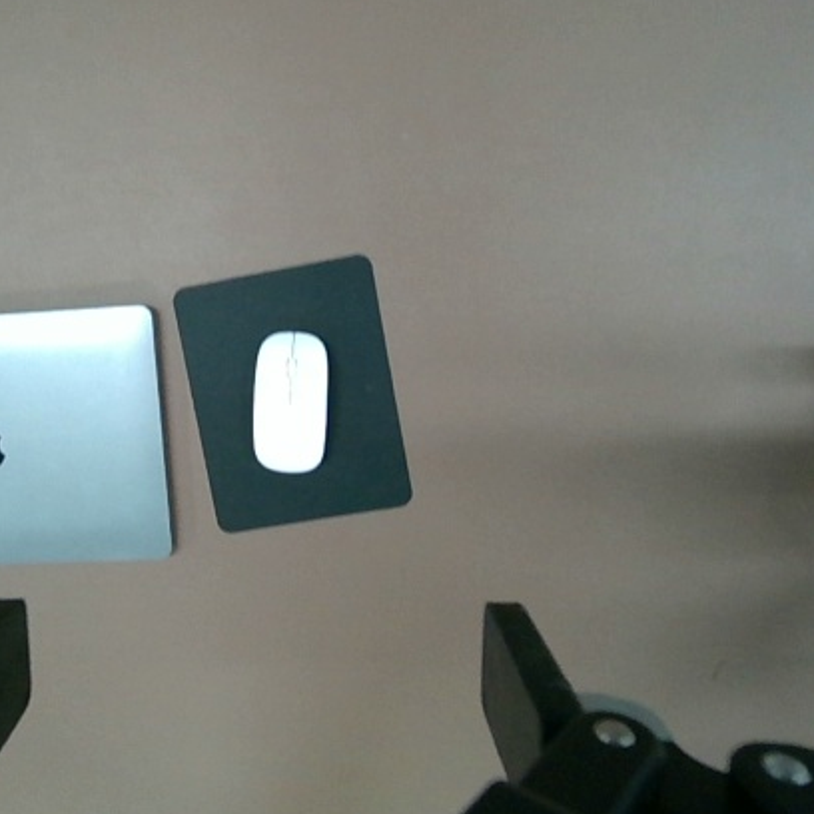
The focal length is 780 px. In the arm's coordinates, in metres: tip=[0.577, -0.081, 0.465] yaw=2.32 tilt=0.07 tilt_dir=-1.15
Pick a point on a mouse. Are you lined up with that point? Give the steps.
Mouse: pixel (292, 404)
Going straight down, the gripper lands at: (332, 389)
Gap right in the image ≈ -0.032 m
Gap up in the image ≈ -0.009 m
Image right, in the arm's axes = (cos(yaw), sin(yaw)) = (cos(2.32), sin(2.32)) = (-0.681, 0.732)
Image up, in the arm's axes = (-sin(yaw), cos(yaw)) = (-0.732, -0.681)
Move = gap right × image right + gap up × image up = -0.032 × (-0.681, 0.732) + (-0.009) × (-0.732, -0.681) = (0.028, -0.017) m
Target = tip + move = (0.577, -0.081) + (0.028, -0.017) = (0.605, -0.098) m
Length of the move = √(0.028² + (-0.017)²) = 0.033 m
Lined up (within 0.02 m)? 0.033 ≥ 0.02, so no
